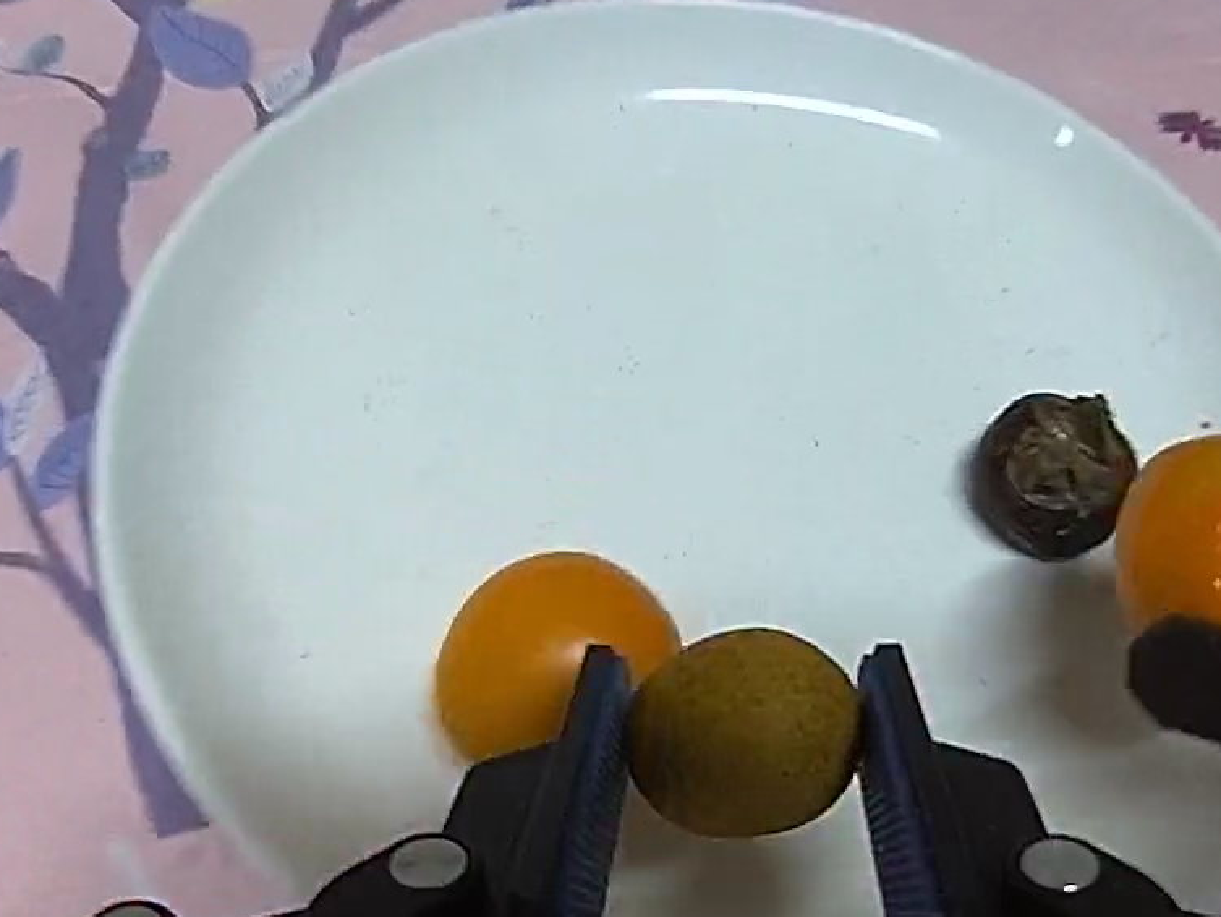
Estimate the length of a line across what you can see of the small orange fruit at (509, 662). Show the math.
Actual size ~ 3.7 cm
Edges: (434, 710), (640, 581)
Apparent size = sqrt((640 - 434)**2 + (710 - 581)**2) = 243 px
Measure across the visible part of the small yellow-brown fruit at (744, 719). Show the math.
Actual size ~ 2.5 cm
Edges: (744, 629), (744, 838)
Apparent size = 838 - 629 = 209 px
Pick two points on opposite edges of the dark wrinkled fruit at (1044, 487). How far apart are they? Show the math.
Actual size ~ 3.5 cm
Edges: (1020, 554), (1079, 396)
Apparent size = sqrt((1079 - 1020)**2 + (554 - 396)**2) = 169 px
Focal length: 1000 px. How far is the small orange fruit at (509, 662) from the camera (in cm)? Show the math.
Depth = focal length * actual size / apparent size = 1000 * 3.7 / 243 = 15.2 cm
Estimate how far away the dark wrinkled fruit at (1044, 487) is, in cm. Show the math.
Depth = focal length * actual size / apparent size = 1000 * 3.5 / 169 = 20.7 cm
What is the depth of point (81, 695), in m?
0.154
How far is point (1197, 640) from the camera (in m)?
0.123
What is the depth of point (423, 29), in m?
0.285
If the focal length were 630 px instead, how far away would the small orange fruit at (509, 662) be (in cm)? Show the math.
Depth = focal length * actual size / apparent size = 630 * 3.7 / 243 = 9.6 cm
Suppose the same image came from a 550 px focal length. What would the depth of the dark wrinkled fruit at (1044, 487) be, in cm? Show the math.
Depth = focal length * actual size / apparent size = 550 * 3.5 / 169 = 11.4 cm
